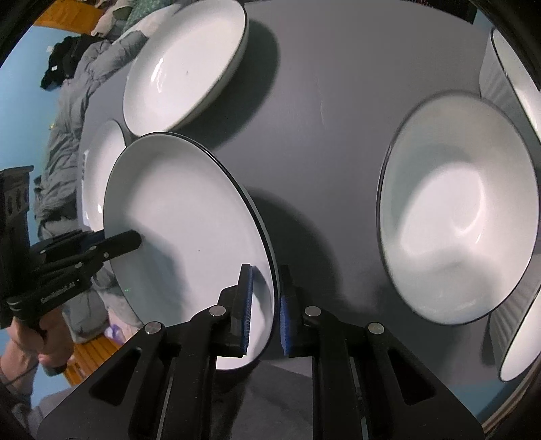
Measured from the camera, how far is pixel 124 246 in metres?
0.148

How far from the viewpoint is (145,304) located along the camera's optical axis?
0.162 meters

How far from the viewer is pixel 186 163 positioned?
4.94 inches

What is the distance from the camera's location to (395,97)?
10.7 cm

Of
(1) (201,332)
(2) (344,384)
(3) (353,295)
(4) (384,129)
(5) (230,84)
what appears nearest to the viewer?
(2) (344,384)

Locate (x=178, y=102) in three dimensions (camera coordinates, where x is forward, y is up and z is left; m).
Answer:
(0.175, 0.118, 0.085)

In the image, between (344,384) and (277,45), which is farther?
(277,45)

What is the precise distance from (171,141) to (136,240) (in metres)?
0.098

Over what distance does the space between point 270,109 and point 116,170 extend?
13.0 cm

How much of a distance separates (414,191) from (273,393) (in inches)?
9.70

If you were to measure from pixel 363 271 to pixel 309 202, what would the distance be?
6.3cm

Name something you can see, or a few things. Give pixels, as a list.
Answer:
- deep bowl [456,206]

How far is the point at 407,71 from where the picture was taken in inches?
3.81

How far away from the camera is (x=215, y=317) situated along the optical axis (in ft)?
0.238

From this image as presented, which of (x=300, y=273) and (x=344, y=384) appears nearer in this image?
(x=344, y=384)

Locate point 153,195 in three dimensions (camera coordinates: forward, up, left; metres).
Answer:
(0.149, 0.019, 0.086)

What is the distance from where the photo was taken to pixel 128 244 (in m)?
0.152

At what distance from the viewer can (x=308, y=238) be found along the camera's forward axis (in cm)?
14.8
